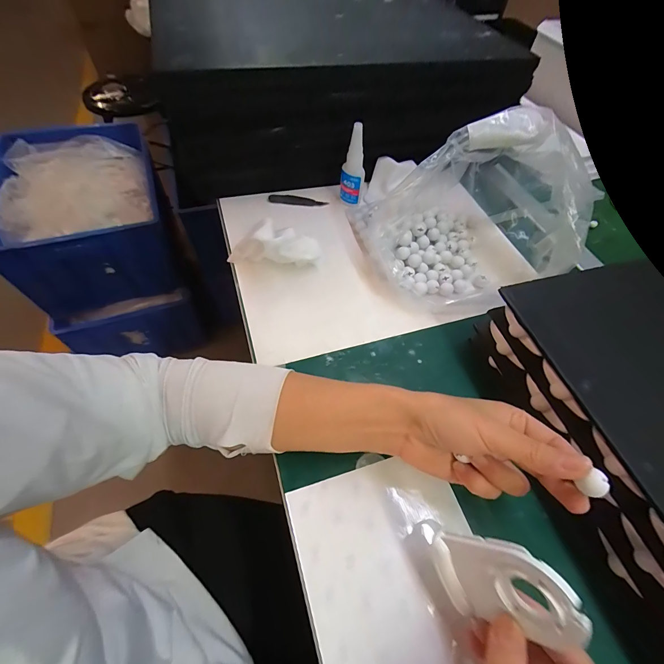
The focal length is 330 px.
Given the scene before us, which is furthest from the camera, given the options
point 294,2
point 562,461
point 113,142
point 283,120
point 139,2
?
point 113,142

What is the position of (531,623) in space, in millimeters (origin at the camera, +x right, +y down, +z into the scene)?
(113, 166, 188)

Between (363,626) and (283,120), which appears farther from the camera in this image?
(283,120)

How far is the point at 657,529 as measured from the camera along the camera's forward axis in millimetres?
223

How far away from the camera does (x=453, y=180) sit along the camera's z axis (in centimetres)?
41.9

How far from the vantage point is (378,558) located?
0.255 metres

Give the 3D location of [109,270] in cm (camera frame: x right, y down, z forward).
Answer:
(-61.3, -17.1, 91.2)

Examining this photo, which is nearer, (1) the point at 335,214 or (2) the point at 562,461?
(2) the point at 562,461

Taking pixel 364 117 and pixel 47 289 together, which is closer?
pixel 364 117

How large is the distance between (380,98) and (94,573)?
60.2 centimetres

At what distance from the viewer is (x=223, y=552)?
1.374 feet

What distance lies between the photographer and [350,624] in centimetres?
23.3

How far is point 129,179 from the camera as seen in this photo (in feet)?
3.289

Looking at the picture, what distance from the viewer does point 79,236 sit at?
2.651 feet

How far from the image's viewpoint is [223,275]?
3.453 feet

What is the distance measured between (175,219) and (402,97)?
65.0 cm

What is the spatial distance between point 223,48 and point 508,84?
40.7cm

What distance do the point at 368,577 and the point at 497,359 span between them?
9.11 inches

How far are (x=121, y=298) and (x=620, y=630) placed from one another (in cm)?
118.0

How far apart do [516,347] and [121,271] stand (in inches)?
39.56

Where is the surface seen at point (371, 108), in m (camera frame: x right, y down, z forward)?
(0.052, -0.294, 0.435)

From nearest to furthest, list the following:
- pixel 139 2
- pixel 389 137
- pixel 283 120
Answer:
pixel 283 120 < pixel 389 137 < pixel 139 2

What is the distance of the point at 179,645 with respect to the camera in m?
0.291
